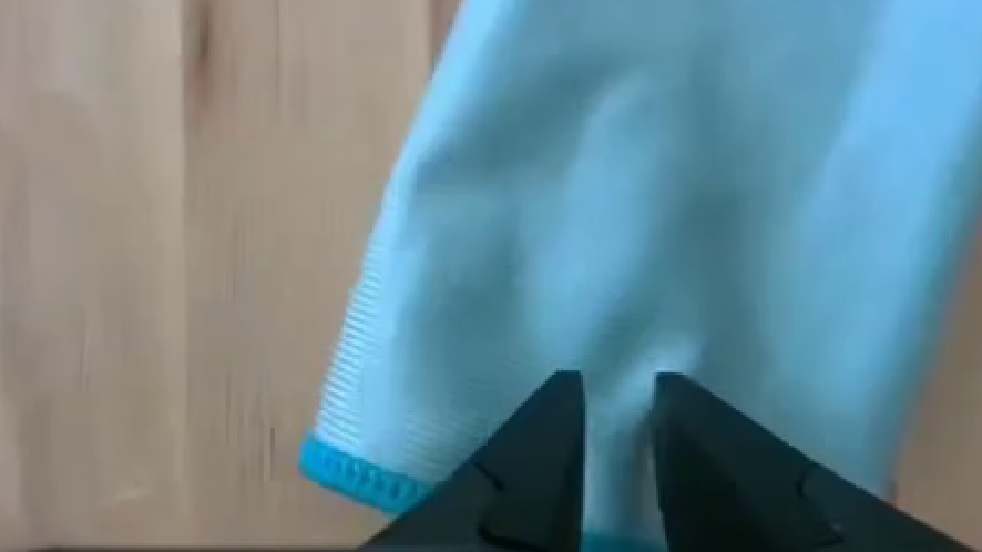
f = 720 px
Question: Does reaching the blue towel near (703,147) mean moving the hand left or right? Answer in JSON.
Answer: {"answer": "right"}

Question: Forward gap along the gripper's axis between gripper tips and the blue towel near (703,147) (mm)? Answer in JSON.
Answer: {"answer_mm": 27}

